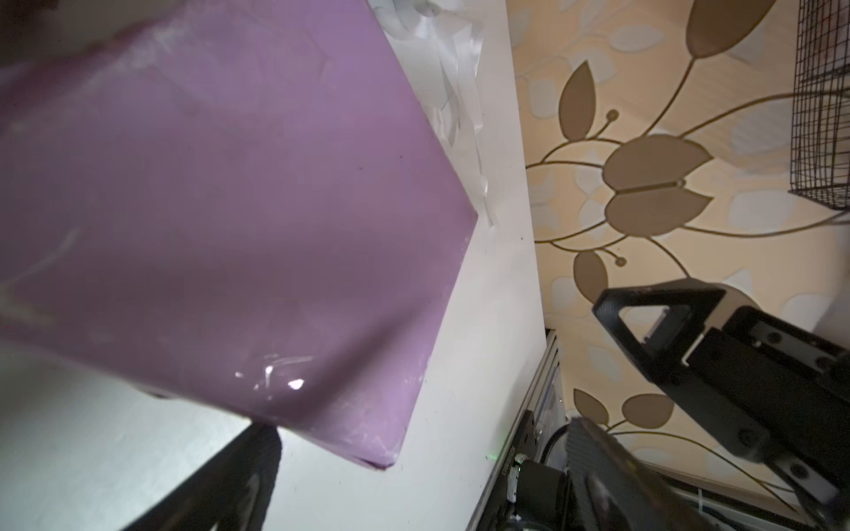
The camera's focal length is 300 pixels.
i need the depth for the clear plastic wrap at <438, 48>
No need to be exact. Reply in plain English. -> Estimated at 291 mm.
